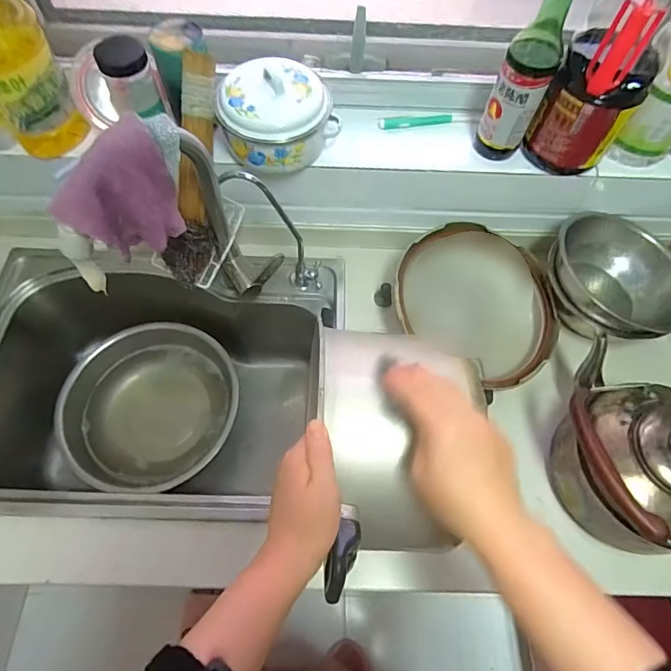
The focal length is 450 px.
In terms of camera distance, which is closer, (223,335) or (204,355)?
(204,355)

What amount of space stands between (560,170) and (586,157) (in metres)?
0.04

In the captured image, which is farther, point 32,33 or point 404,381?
point 32,33

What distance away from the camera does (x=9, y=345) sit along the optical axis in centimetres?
72.8

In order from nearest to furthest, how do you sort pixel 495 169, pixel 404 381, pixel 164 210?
1. pixel 404 381
2. pixel 164 210
3. pixel 495 169

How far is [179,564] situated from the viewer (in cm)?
60.9

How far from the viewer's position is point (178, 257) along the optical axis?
2.150 feet

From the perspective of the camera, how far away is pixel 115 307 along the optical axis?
90.2 cm

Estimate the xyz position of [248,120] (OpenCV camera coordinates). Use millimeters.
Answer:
(-114, -283, 594)

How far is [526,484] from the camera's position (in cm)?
65.3

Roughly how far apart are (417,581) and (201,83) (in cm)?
71.1

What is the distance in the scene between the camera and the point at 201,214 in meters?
0.64

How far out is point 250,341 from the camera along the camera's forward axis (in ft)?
3.32

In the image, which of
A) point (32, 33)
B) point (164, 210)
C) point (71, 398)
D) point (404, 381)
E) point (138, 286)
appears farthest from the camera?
point (138, 286)

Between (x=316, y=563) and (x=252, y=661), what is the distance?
77 millimetres

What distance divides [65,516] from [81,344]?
35.4 centimetres

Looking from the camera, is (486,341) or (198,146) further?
(486,341)

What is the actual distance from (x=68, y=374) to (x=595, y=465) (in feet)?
2.83

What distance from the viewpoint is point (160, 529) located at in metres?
0.62

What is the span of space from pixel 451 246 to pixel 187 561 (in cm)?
59.2

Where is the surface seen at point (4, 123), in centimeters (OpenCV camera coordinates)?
(-46.7, -29.9, 63.6)

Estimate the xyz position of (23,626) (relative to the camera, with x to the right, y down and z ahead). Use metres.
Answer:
(-0.842, 0.786, 1.219)

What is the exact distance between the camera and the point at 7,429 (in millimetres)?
736
